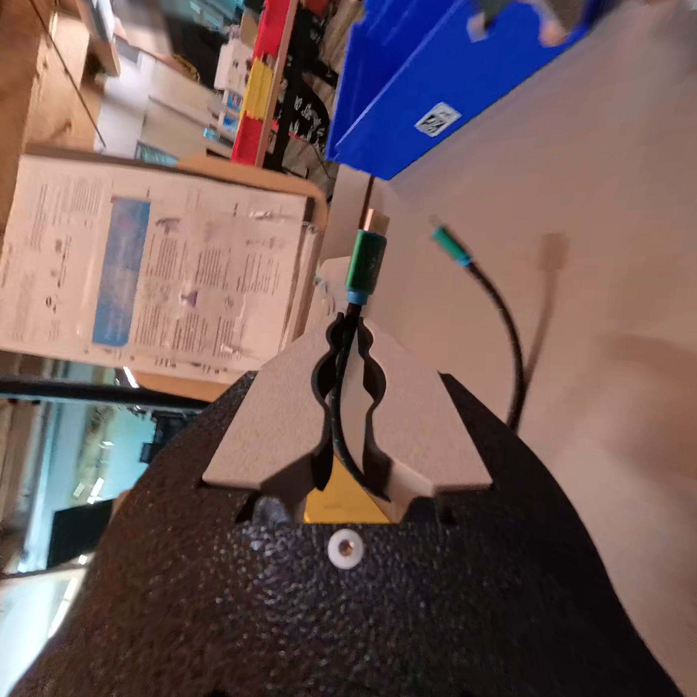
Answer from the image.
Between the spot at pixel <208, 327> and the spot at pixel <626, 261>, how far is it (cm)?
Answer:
Somewhere around 44.6 cm.
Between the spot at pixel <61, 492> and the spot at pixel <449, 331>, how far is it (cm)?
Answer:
Somewhere around 675.9 cm.
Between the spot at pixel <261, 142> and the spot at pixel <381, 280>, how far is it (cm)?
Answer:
Somewhere around 158.3 cm.
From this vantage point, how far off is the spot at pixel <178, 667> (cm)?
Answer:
Around 3.8 cm.
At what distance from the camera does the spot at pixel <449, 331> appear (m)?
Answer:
I'd estimate 0.302 m.
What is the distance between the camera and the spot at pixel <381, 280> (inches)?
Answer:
About 16.8 in from the camera.
